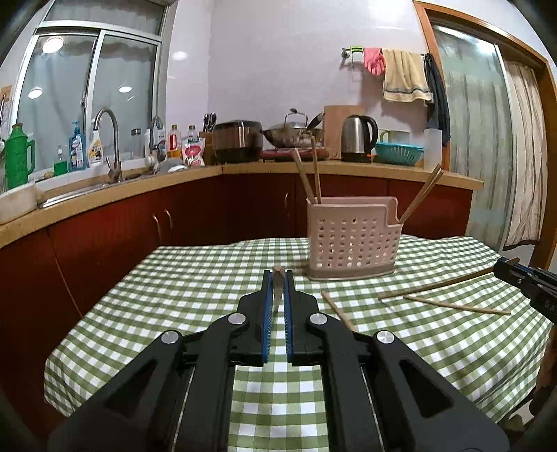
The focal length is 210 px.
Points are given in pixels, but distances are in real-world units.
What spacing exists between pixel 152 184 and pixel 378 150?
3.327ft

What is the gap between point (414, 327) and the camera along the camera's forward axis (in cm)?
24.2

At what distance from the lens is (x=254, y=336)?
0.071 metres

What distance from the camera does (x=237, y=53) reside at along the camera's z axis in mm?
1255

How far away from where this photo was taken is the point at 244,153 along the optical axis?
3.458 ft

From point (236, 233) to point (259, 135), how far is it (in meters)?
0.542

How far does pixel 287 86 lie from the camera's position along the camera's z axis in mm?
1225

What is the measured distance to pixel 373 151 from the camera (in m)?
1.088

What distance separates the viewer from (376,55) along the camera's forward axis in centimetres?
85.0

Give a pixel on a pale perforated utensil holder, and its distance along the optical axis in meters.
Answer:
(353, 240), 0.358 meters

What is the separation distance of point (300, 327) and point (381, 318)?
0.267 metres

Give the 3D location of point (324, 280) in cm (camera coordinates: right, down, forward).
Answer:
(8.6, 10.4, 38.6)

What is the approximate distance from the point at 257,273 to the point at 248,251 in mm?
107

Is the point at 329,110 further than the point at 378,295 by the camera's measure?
Yes

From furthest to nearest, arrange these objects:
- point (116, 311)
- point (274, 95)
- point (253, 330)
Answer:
point (274, 95)
point (116, 311)
point (253, 330)

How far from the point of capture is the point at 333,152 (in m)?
1.180

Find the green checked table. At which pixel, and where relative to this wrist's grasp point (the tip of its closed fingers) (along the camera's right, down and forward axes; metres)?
(195, 289), offset (-0.154, 0.085, 0.235)

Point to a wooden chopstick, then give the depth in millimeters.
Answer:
[278, 282], 127 millimeters

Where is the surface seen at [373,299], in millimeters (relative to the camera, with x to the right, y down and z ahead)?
(159, 125, 321)

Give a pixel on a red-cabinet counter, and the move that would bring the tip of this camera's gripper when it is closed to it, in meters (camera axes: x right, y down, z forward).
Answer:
(209, 170), offset (-0.297, -0.267, 0.739)
